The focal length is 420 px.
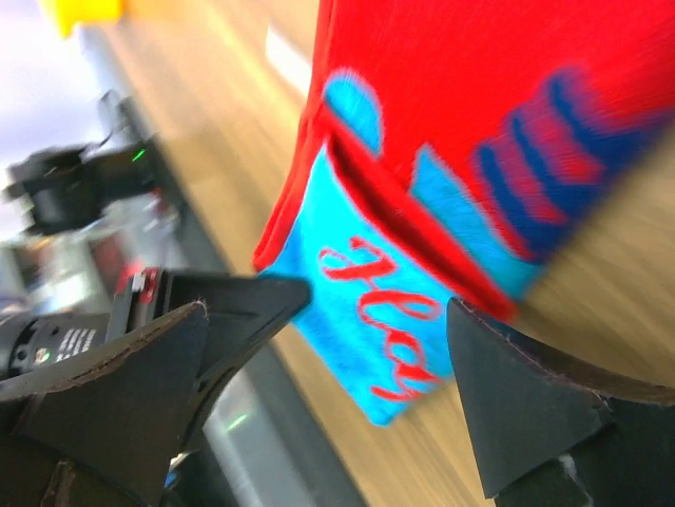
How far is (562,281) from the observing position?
0.130m

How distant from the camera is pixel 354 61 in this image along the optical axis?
0.534 feet

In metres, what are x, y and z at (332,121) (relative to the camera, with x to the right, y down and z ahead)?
(-0.003, -0.059, 0.182)

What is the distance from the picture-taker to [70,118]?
72.6 cm

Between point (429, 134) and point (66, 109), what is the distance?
0.783 m

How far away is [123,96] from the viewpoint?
538mm

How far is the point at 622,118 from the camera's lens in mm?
98

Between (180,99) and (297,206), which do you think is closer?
(297,206)

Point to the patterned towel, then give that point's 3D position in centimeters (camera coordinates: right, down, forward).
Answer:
[452, 137], at (3.8, -4.0, 13.9)

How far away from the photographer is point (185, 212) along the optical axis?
480mm

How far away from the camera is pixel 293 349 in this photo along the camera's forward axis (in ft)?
1.128

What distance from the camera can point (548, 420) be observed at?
0.251 feet

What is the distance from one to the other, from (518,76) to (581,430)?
0.091 m

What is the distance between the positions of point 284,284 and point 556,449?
18.5 cm

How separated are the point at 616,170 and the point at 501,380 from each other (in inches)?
2.40

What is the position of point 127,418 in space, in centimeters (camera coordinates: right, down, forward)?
(-4.8, 3.7, 9.4)

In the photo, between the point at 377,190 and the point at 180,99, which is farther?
the point at 180,99

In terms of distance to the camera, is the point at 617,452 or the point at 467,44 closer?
the point at 617,452
